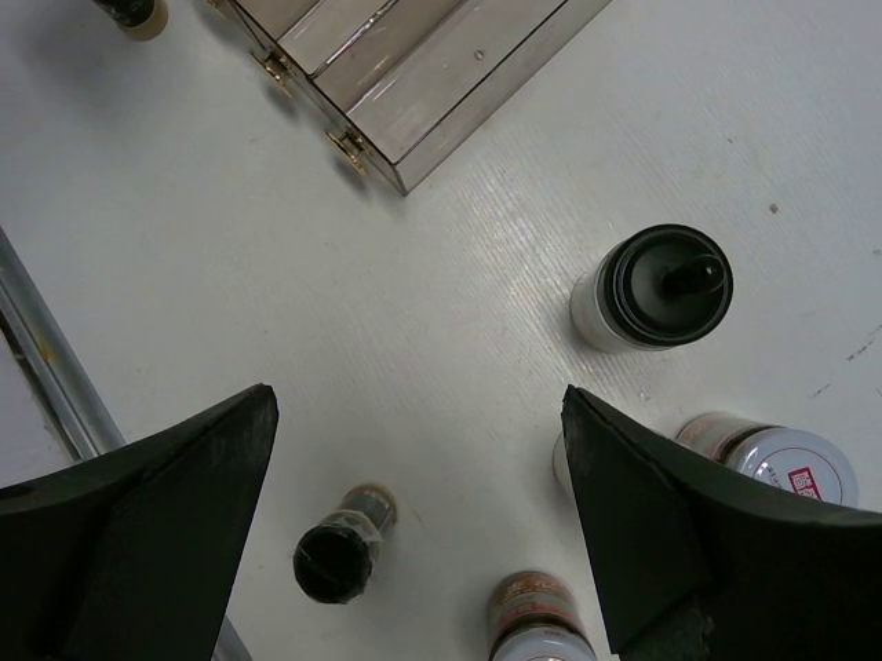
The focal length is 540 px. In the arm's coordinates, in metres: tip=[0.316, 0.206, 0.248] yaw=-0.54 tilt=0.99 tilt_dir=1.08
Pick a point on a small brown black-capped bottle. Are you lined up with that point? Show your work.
Small brown black-capped bottle: pixel (341, 552)
Going straight down, the gripper lands at: (454, 394)
Offset right in the image ~ -0.053 m
Offset up in the image ~ -0.081 m
Image right, in the arm's axes = (cos(yaw), sin(yaw)) = (cos(-0.54), sin(-0.54)) = (0.858, -0.514)
Image up, in the arm's axes = (-sin(yaw), cos(yaw)) = (0.514, 0.858)
Move = offset right * image right + offset up * image up = -0.053 * (0.858, -0.514) + (-0.081) * (0.514, 0.858) = (-0.087, -0.042) m
Goal = tip + move = (0.316, 0.206) + (-0.087, -0.042) = (0.229, 0.164) m
Length of the move = sqrt((-0.087)**2 + (-0.042)**2) = 0.097 m
Lined up (within 0.02 m)? 0.097 >= 0.02, so no
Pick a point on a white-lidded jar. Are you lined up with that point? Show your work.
White-lidded jar: pixel (765, 456)
Going straight down, the gripper lands at: (454, 394)
Offset right in the image ~ 0.162 m
Offset up in the image ~ -0.029 m
Image right, in the arm's axes = (cos(yaw), sin(yaw)) = (cos(-0.54), sin(-0.54)) = (0.858, -0.514)
Image up, in the arm's axes = (-sin(yaw), cos(yaw)) = (0.514, 0.858)
Move = offset right * image right + offset up * image up = 0.162 * (0.858, -0.514) + (-0.029) * (0.514, 0.858) = (0.124, -0.108) m
Goal = tip + move = (0.316, 0.206) + (0.124, -0.108) = (0.440, 0.098) m
Length of the move = sqrt(0.124**2 + (-0.108)**2) = 0.164 m
Lined up (within 0.02 m)? 0.164 >= 0.02, so no
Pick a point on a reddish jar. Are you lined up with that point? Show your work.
Reddish jar: pixel (536, 621)
Going straight down, the gripper lands at: (454, 394)
Offset right in the image ~ 0.049 m
Offset up in the image ~ -0.123 m
Image right, in the arm's axes = (cos(yaw), sin(yaw)) = (cos(-0.54), sin(-0.54)) = (0.858, -0.514)
Image up, in the arm's axes = (-sin(yaw), cos(yaw)) = (0.514, 0.858)
Move = offset right * image right + offset up * image up = 0.049 * (0.858, -0.514) + (-0.123) * (0.514, 0.858) = (-0.021, -0.131) m
Goal = tip + move = (0.316, 0.206) + (-0.021, -0.131) = (0.295, 0.075) m
Length of the move = sqrt((-0.021)**2 + (-0.131)**2) = 0.133 m
Lined up (within 0.02 m)? 0.133 >= 0.02, so no
